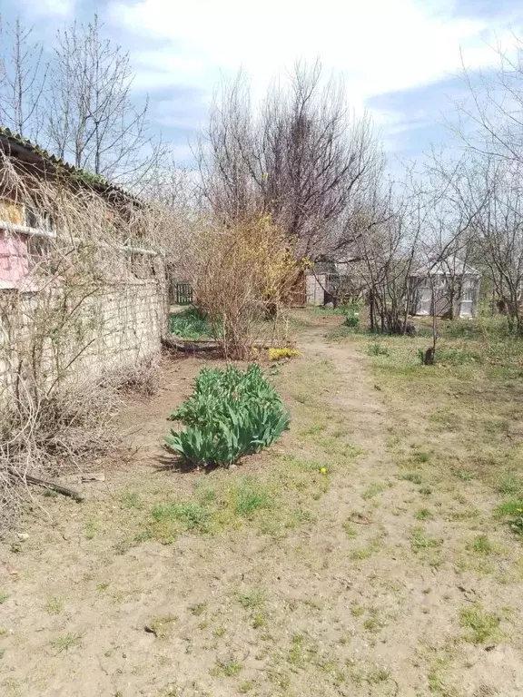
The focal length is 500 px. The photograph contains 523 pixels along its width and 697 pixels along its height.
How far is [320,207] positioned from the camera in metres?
20.9

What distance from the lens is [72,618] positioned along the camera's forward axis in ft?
9.07

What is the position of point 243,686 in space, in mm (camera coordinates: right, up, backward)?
(-82, -1558, -2320)

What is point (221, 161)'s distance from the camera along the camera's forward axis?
20.4 metres

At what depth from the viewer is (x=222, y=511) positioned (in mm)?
3975

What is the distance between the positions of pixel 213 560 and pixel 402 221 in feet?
42.5

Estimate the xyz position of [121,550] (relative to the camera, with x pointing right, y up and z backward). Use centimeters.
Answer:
(-96, -138, -344)

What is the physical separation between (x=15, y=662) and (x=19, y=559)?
0.98m

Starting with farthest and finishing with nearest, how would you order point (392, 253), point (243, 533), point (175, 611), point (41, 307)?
point (392, 253) → point (41, 307) → point (243, 533) → point (175, 611)

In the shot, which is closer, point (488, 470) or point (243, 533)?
point (243, 533)

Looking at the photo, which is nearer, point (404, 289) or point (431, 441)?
point (431, 441)

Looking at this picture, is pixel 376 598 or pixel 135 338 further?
pixel 135 338

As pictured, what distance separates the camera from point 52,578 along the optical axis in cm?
313

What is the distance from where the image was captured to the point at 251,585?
308cm

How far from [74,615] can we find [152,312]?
8.22m

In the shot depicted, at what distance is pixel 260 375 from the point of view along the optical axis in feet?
23.9

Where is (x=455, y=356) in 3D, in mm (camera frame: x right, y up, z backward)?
(4268, -170, -11094)

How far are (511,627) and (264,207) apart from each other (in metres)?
16.3

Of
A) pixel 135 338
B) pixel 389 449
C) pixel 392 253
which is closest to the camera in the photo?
pixel 389 449

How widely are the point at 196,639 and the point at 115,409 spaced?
3.90 metres

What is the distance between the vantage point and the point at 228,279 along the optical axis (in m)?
9.91

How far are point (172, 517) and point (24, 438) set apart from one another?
1503 mm

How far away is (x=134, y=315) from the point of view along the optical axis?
30.6ft
